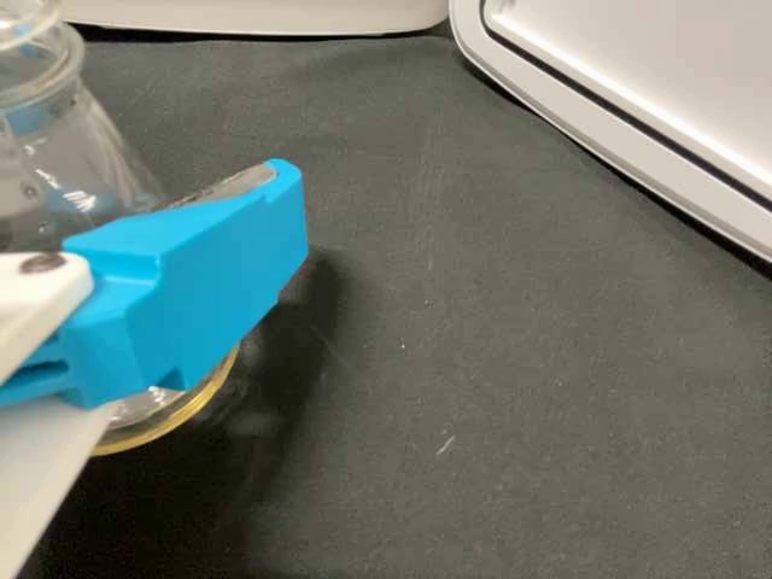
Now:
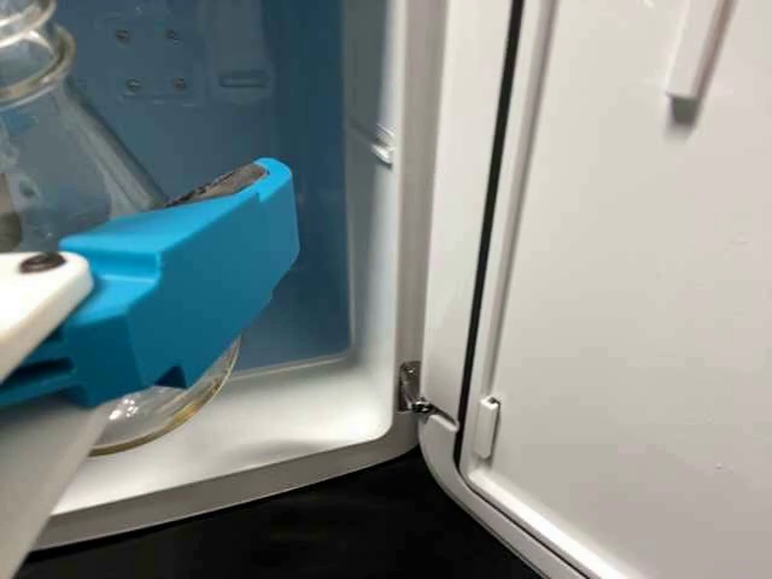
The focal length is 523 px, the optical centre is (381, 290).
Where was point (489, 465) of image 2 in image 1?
[513, 2]
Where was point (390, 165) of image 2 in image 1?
out of view
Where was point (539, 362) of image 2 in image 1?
out of view
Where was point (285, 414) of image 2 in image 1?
out of view
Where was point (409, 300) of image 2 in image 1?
out of view
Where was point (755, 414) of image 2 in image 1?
out of view
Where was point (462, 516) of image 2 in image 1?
[476, 76]
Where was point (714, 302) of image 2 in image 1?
out of view
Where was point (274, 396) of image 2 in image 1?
out of view
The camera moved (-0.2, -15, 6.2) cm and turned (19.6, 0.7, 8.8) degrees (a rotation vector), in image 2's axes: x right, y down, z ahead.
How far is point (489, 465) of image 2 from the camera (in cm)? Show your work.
Match in image 1: (513, 2)
Lens distortion: small
Corrected for the turn = (513, 2) rotated by (-19.6, -0.7, -8.8) degrees = (464, 191)
Disparity in y = 191 − 465 = -274 px
Pixels from centre = 191 − 290 = -99 px
Depth = (focal length × move down − pixels from centre × move ahead) ÷ disparity = (523 × (-15) − (-99) × 6.2) ÷ (-274) = (-7845 − (-613.8)) ÷ (-274) = -7231.2 ÷ (-274) = 26.4 cm
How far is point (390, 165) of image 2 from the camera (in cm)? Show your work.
Match in image 1: out of view, so can't triangulate
Estimated depth ≈ 23.8 cm
